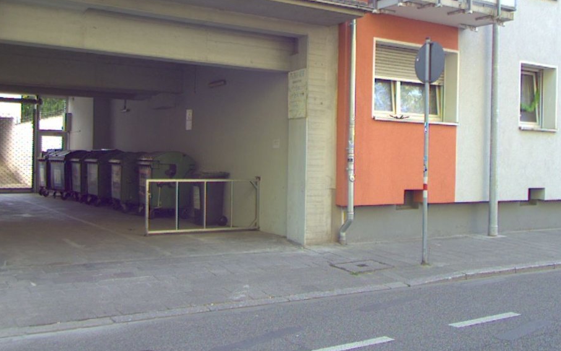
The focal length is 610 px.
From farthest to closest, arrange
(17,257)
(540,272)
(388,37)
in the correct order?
(388,37) → (540,272) → (17,257)

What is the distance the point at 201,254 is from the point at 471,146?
20.1 feet

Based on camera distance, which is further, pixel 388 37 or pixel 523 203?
pixel 523 203

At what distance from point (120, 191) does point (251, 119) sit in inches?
171

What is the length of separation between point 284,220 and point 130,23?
406 cm

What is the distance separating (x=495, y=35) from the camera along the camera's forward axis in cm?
1251

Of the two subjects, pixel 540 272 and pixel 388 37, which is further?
pixel 388 37

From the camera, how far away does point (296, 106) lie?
10.2m

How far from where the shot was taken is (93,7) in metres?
8.56

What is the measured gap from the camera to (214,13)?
917 centimetres

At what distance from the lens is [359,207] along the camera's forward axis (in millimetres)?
10861

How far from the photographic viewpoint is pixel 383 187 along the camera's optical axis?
10.9 m

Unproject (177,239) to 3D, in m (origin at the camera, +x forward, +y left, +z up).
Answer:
(9.66, 1.66, -0.98)

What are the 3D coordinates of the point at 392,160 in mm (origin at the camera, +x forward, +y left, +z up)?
(11026, -1983, 271)

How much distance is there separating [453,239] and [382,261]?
2684mm

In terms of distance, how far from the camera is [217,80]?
502 inches

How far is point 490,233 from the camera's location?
1200cm

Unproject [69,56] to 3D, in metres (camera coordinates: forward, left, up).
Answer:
(12.89, 4.59, 2.48)

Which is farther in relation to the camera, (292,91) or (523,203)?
(523,203)

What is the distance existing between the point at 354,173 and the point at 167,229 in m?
3.39

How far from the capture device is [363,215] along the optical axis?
10916mm

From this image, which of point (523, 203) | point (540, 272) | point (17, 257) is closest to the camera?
point (17, 257)

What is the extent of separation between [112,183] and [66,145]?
460cm
